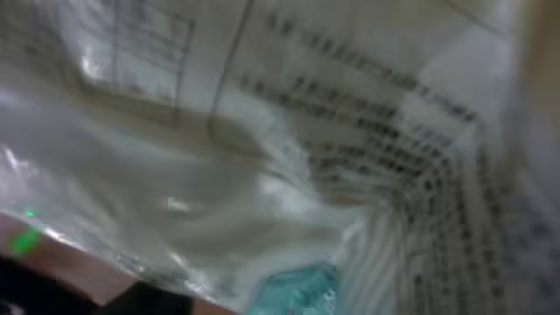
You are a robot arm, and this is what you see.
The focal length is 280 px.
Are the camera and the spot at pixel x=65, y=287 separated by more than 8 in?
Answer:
yes
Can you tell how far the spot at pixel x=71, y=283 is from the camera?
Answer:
Roughly 27.4 cm from the viewpoint.
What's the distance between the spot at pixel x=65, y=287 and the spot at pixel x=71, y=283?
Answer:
I get 2.7 cm.
